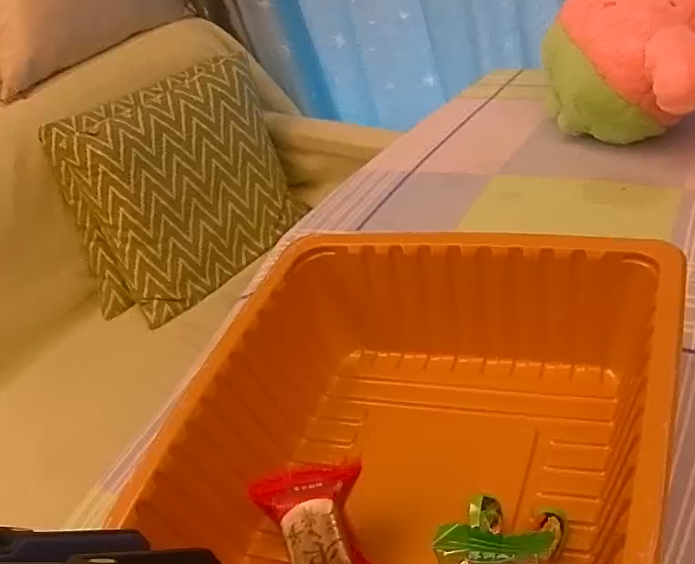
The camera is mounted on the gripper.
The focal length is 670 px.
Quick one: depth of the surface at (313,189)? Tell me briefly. Around 131.3 cm.
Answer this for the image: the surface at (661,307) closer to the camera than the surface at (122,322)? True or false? true
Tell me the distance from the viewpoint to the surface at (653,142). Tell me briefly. About 52.2 cm.
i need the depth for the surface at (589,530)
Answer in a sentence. Its depth is about 25.8 cm.
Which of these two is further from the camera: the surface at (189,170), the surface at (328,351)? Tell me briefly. The surface at (189,170).
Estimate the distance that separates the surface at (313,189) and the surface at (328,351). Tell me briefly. Just about 95.2 cm.
